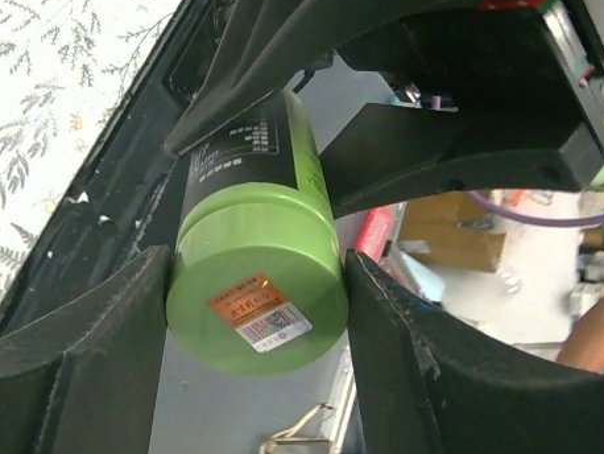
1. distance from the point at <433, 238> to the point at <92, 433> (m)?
2.244 m.
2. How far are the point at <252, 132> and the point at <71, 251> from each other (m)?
0.257 m.
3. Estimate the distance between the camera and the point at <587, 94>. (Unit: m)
0.148 m.
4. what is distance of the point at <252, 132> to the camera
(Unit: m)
0.171 m.
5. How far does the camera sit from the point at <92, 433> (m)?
0.081 m.
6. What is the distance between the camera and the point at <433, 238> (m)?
2.247 m.
